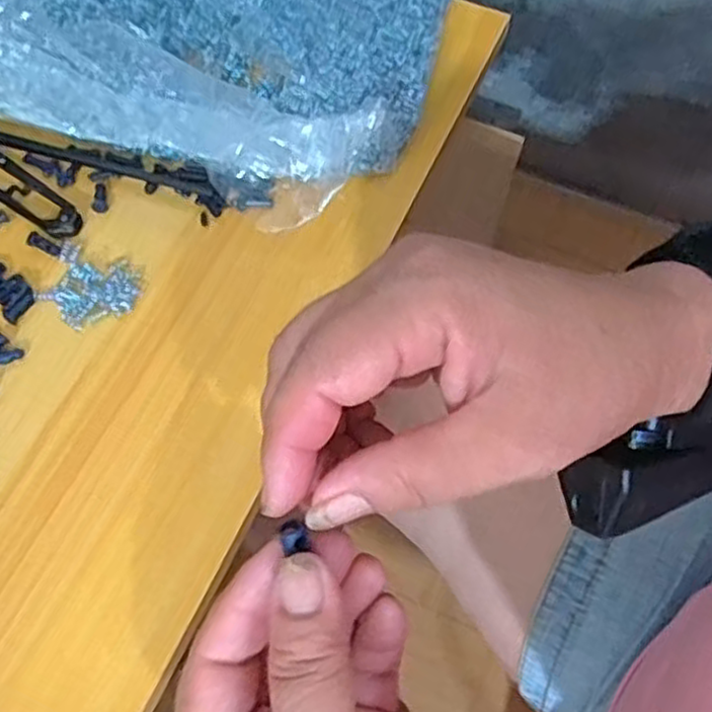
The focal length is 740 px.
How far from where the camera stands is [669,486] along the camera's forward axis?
0.242 m

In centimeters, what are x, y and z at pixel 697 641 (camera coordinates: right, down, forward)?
(12.5, 10.5, 26.3)

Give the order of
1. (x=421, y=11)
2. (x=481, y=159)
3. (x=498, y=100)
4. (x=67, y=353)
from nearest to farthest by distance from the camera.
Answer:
(x=67, y=353) < (x=421, y=11) < (x=481, y=159) < (x=498, y=100)

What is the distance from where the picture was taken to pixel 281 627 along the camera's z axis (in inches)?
7.35

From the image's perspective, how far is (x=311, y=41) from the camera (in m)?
0.392

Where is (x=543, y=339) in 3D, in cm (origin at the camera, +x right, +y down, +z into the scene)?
(4.7, -0.4, 18.3)

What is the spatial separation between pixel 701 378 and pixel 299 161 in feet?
0.702

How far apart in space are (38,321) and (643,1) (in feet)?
2.118

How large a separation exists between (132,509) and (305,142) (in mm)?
186

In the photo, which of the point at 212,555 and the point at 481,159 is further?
the point at 481,159

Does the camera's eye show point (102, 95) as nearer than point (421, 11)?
Yes

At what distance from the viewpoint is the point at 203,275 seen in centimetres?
34.6

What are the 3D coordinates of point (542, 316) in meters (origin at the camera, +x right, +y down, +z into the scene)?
(0.047, -0.010, 0.184)

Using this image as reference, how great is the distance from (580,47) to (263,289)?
59.4 centimetres

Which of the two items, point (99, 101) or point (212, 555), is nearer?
point (212, 555)

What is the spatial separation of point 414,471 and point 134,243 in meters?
0.222

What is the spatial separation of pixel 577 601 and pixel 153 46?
35.0 centimetres

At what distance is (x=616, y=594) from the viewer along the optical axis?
0.350 meters

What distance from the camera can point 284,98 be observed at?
0.371m

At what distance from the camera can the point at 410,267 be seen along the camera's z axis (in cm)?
18.6

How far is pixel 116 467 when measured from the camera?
30.4 centimetres

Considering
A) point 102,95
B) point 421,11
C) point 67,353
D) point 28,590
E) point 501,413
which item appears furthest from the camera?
point 421,11

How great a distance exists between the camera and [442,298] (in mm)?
181
